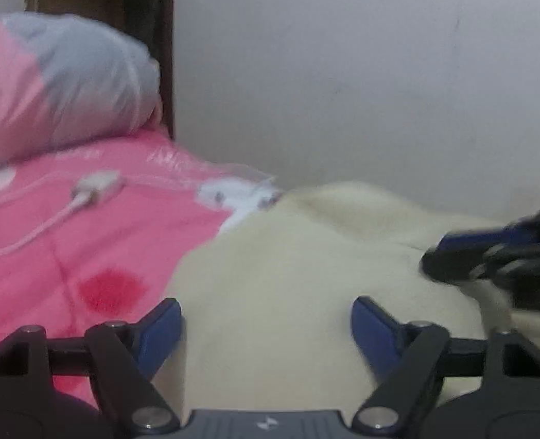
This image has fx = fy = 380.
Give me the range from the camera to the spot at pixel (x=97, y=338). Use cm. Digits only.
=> 9.1
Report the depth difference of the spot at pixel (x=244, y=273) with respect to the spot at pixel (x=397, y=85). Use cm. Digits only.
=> -87.2
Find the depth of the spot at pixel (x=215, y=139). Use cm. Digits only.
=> 165.9
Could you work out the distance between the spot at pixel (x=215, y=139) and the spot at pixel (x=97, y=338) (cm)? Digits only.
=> 162.5
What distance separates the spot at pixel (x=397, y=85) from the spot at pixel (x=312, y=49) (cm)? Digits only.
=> 32.4
